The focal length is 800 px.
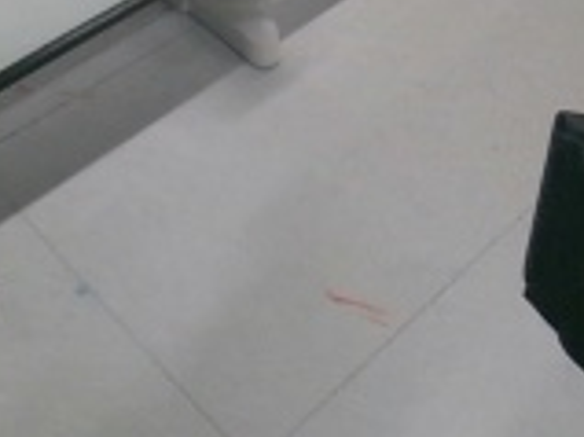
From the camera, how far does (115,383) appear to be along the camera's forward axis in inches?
6.02

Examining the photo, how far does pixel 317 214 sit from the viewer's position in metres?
0.184

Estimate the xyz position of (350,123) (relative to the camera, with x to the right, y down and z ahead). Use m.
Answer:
(0.014, -0.024, 0.201)

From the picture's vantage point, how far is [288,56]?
0.210m

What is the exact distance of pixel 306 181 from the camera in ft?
0.619

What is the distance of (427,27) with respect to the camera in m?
0.225

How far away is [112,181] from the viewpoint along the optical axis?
0.587ft

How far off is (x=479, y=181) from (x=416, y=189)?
0.016 meters

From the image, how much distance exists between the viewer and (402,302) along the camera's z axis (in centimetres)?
17.5

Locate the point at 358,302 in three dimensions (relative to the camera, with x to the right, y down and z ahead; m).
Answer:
(0.014, 0.018, 0.173)

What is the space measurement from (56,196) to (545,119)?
125mm

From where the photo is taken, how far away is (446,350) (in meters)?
0.170

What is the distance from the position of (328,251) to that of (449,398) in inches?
1.58

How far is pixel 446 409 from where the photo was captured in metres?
0.163

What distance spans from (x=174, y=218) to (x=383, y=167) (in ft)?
0.173

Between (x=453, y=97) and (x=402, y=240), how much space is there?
48 millimetres

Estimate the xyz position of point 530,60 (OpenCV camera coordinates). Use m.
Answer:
(0.064, -0.043, 0.224)
